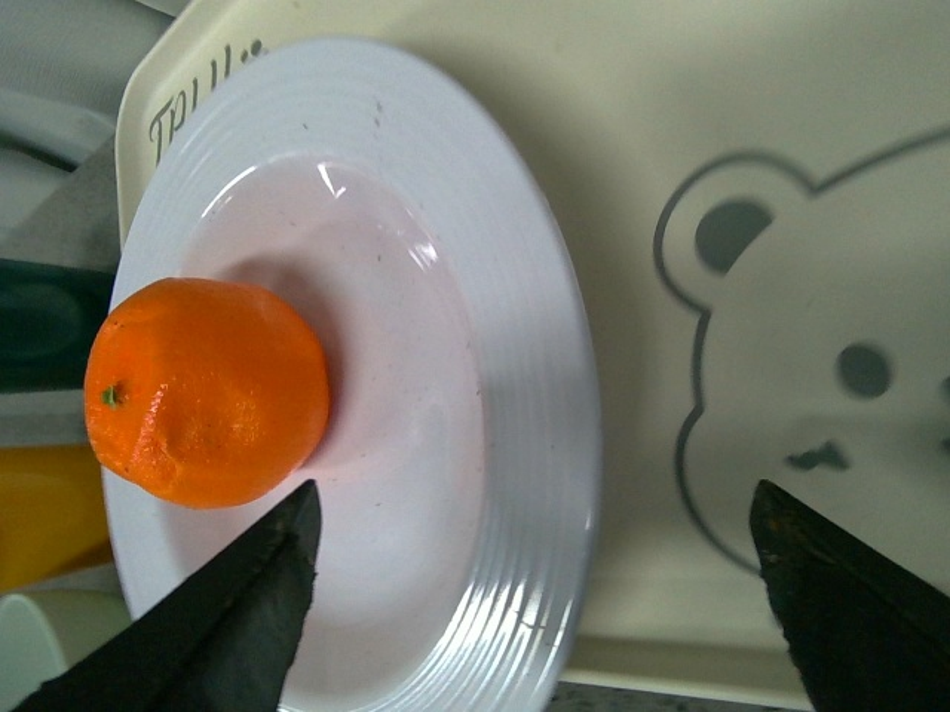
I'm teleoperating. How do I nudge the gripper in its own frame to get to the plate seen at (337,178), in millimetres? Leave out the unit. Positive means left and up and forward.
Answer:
+48, +31, +98
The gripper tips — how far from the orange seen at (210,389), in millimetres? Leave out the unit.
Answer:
95
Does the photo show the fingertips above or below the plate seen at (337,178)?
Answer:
below
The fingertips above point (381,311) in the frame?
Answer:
no
